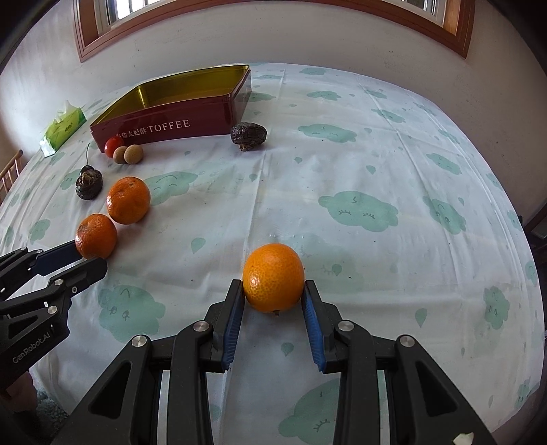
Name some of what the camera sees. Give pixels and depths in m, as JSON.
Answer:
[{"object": "small orange", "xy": [274, 277], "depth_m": 0.105}]

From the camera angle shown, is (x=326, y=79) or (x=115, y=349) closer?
(x=115, y=349)

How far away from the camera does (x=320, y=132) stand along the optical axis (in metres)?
0.232

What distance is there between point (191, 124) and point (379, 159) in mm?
225

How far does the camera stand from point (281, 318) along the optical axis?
0.398 ft

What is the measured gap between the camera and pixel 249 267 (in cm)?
11.3

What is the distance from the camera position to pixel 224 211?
0.541 ft

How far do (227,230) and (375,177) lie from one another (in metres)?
0.152

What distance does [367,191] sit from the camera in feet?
0.587

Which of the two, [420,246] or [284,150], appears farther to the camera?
[284,150]

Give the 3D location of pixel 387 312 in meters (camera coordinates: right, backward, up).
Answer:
(0.079, -0.121, -0.054)

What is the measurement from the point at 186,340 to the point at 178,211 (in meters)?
0.123

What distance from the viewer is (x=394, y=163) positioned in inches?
8.08

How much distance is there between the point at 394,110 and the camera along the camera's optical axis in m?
0.303

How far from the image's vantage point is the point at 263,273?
0.106m

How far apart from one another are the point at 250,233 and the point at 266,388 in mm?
106

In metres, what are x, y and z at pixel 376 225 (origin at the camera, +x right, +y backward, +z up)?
(0.085, -0.158, 0.005)

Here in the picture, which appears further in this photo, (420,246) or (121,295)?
(420,246)
